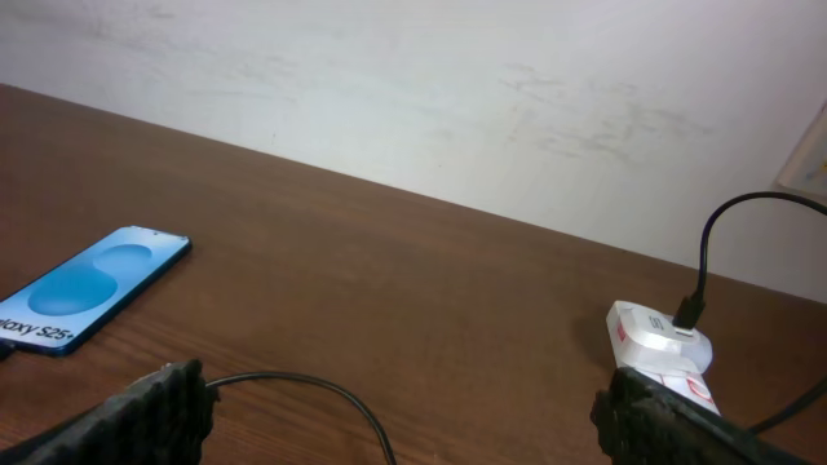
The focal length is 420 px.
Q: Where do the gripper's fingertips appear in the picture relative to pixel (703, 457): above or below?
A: In the picture, the gripper's fingertips are above pixel (703, 457).
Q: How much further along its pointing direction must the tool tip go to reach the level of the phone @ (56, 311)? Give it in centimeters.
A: 18.3 cm in the pointing direction.
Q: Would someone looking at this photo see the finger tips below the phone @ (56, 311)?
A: Yes.
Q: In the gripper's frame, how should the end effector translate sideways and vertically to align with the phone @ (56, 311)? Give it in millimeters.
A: It's 265 mm to the left and 112 mm down in the gripper's frame.
